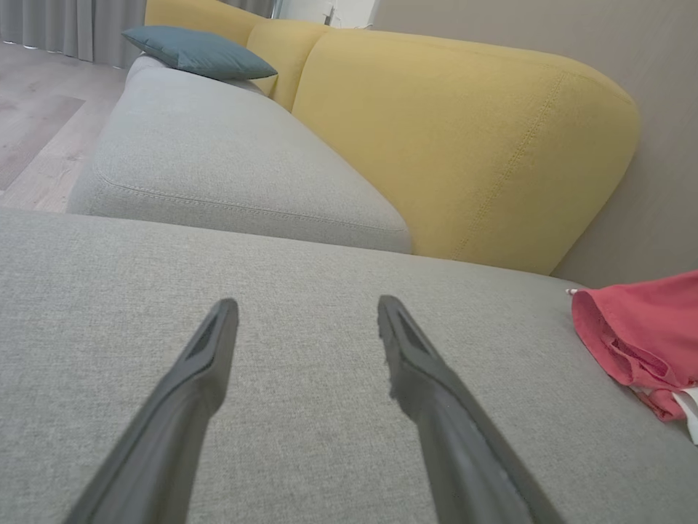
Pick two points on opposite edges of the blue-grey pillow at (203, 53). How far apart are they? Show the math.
Actual size ≈ 65.4 cm
Edges: (122, 33), (276, 71)
Apparent size = √((276 - 122)² + (71 - 33)²) = 159 px
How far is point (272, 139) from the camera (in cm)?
73.3
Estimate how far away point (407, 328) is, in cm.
9.0
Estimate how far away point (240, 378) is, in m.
0.194
